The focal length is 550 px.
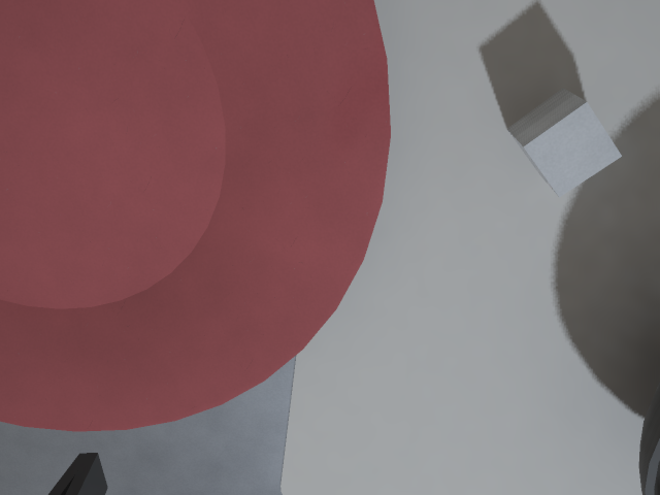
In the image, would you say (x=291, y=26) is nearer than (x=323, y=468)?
Yes

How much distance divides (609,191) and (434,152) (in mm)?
63

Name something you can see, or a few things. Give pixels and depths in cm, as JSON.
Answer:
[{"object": "plate", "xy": [178, 197], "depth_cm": 19.8}, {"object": "block", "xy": [564, 141], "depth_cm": 16.5}]

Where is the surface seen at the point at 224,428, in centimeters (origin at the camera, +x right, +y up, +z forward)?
(-4.9, -8.3, 25.4)

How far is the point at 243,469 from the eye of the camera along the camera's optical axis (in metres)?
0.27

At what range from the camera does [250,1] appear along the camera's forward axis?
16.1 cm

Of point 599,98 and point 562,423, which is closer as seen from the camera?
point 599,98

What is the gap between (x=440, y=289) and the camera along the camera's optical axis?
8.42 inches

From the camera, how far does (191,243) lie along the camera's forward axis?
20.6cm

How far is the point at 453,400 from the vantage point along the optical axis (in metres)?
0.24

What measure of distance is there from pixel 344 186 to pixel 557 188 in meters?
0.07

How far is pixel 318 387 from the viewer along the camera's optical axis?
0.24m

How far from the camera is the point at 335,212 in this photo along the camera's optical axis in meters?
0.19

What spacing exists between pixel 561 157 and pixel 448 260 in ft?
0.19

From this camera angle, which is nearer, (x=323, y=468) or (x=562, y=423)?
(x=562, y=423)

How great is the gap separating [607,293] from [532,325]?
1.19 inches

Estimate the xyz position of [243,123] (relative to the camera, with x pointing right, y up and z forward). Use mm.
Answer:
(-28, 41, 182)

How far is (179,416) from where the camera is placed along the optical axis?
230 millimetres
